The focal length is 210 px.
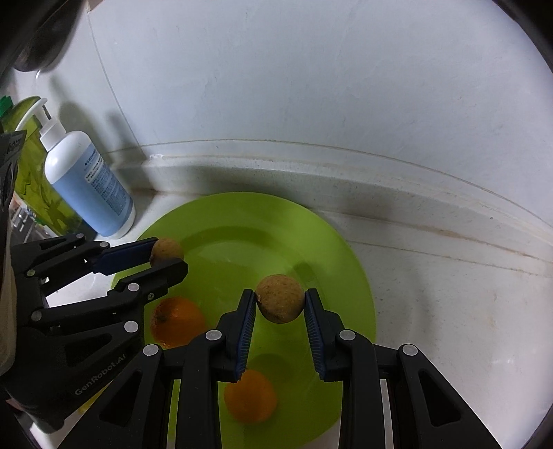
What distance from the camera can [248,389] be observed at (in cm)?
9.8

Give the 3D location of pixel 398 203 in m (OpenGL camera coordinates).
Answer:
(0.106, 0.030, -0.167)

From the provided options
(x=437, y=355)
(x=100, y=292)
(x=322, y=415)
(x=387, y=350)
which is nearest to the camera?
(x=387, y=350)

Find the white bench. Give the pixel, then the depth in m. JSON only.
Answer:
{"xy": [432, 294], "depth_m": 0.149}

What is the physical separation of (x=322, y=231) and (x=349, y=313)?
0.066m

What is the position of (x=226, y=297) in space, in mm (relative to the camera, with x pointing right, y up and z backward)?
(-41, -47, -157)

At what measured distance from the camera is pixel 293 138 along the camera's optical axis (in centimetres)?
15.8

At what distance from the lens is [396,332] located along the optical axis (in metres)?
0.138

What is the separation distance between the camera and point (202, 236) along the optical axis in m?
0.180

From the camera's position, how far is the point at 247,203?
185 mm

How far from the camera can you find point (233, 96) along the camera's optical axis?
132 millimetres

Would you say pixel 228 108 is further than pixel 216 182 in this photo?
No

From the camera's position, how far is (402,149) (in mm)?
137

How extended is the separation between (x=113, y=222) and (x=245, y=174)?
15.3cm

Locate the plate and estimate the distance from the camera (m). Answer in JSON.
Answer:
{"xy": [356, 294], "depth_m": 0.138}

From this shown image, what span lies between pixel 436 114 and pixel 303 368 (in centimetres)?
20.0

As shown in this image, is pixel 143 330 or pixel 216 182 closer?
pixel 143 330

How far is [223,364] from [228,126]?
0.168 m

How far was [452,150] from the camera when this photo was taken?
11.8cm

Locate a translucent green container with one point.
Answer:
[35, 173]
